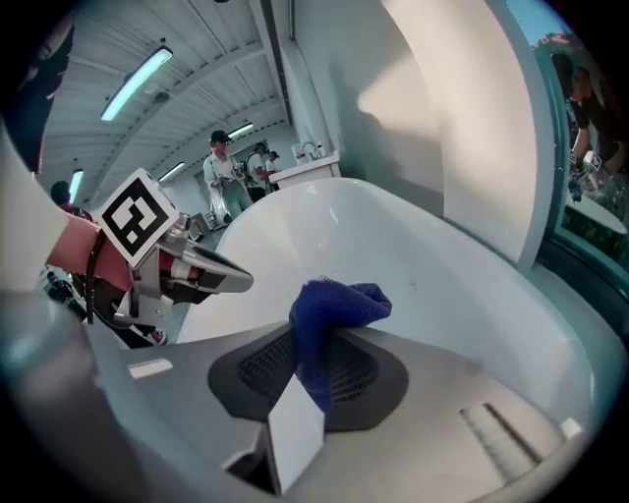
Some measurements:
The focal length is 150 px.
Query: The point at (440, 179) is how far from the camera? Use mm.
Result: 407 millimetres
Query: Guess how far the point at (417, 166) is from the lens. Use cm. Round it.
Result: 50 centimetres
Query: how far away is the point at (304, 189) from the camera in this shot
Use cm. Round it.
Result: 84 centimetres
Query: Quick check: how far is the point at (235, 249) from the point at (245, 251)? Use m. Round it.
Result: 0.05 metres
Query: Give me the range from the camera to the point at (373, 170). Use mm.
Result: 848 millimetres
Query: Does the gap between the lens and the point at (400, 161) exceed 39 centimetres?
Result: Yes
